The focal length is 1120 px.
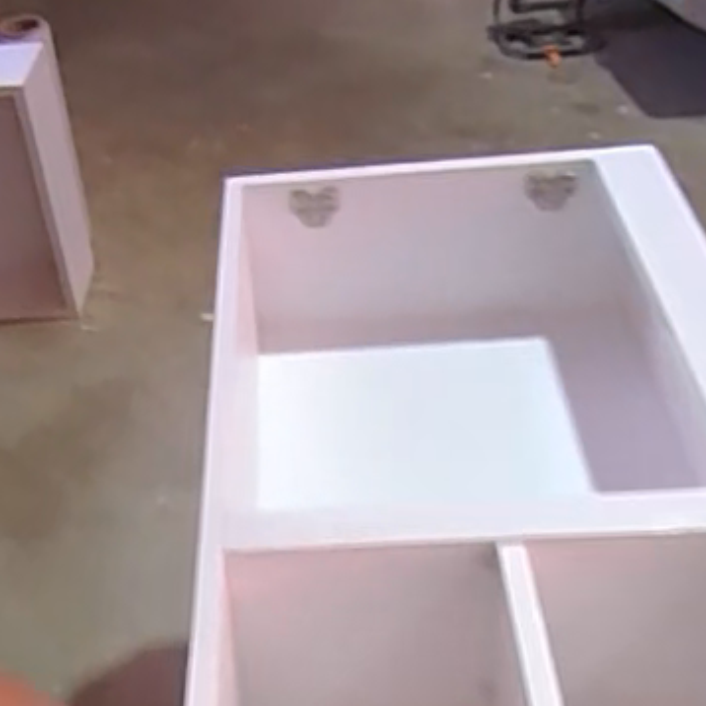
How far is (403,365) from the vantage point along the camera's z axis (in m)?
1.42

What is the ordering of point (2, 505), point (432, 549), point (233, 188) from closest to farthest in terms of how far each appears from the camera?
point (432, 549) < point (233, 188) < point (2, 505)

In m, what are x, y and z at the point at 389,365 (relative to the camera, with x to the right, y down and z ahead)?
(0.043, 0.014, 1.427)

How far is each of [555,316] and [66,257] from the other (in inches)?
42.77

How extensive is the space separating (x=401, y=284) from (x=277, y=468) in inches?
11.76

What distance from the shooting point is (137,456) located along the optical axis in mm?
1949

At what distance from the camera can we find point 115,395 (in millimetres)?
2026

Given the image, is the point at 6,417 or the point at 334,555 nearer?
the point at 334,555

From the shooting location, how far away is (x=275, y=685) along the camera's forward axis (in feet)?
3.20

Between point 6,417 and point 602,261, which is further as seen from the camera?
point 6,417

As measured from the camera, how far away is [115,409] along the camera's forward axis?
2.01m

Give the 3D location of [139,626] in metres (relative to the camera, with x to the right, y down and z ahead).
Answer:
(-0.339, 0.425, 1.791)

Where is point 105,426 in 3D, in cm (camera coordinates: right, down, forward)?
(-44.2, 13.0, 199.1)

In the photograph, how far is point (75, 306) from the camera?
2.19m

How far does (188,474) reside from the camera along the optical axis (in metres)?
1.93

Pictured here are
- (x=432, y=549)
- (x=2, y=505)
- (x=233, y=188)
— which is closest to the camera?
(x=432, y=549)

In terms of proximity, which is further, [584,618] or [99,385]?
[99,385]

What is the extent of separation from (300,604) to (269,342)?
1.775 feet

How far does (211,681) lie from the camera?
35.97 inches

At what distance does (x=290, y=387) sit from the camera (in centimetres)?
144.6

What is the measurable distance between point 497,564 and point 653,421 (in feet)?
1.87

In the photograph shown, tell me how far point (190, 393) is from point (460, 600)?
117.6 centimetres

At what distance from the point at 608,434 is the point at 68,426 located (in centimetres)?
98.9
